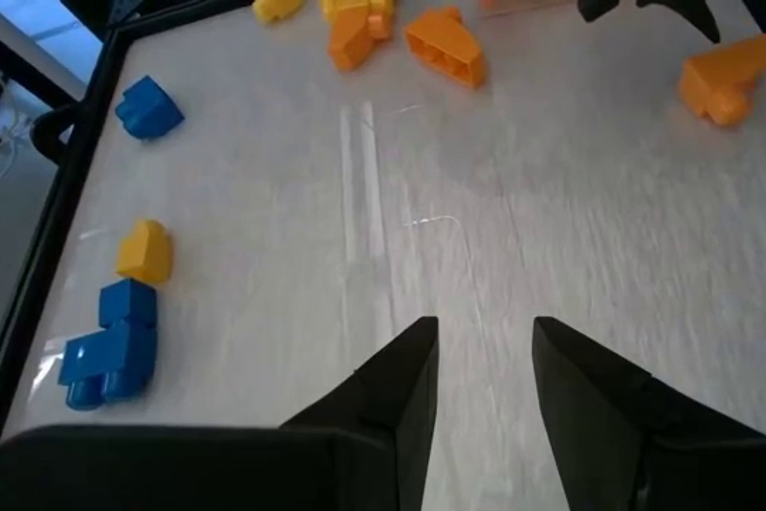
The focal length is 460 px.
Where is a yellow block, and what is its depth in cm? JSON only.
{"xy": [146, 247], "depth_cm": 41.7}
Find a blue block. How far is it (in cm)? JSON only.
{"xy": [149, 114], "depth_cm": 51.1}
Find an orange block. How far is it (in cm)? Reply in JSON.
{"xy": [724, 71], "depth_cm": 35.7}
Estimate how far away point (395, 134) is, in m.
0.448
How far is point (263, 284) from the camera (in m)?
0.406
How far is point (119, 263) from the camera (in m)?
0.415
